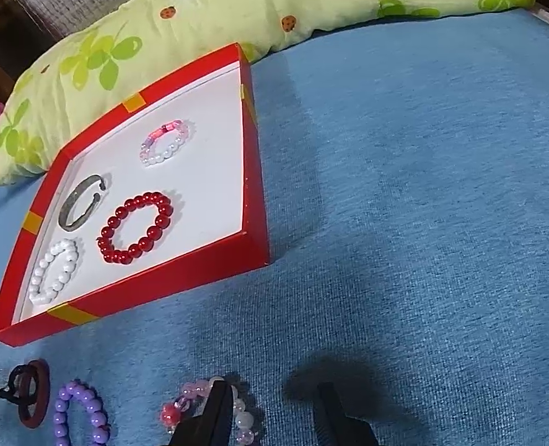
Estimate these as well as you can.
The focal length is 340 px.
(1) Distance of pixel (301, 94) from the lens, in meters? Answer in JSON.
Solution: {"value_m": 0.270}
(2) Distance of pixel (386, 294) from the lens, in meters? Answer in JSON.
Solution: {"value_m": 0.142}
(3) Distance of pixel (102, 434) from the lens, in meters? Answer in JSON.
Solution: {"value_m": 0.145}
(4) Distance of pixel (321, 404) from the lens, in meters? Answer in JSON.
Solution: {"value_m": 0.097}
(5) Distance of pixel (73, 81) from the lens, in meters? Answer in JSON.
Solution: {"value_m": 0.379}
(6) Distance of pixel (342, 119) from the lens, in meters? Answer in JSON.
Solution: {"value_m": 0.230}
